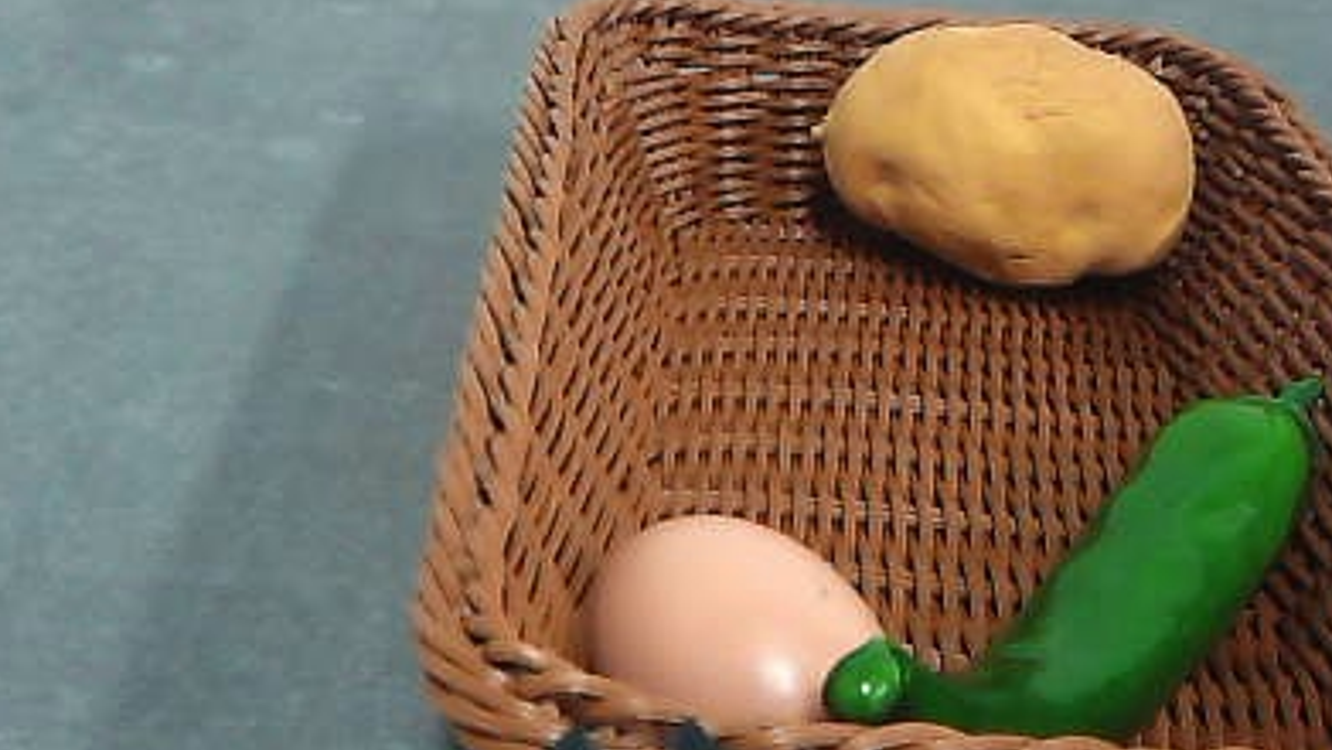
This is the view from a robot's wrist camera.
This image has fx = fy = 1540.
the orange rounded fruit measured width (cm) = 6.4
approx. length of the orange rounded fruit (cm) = 9.3
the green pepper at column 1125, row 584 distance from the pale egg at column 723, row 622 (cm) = 7.8
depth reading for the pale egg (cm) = 24.4
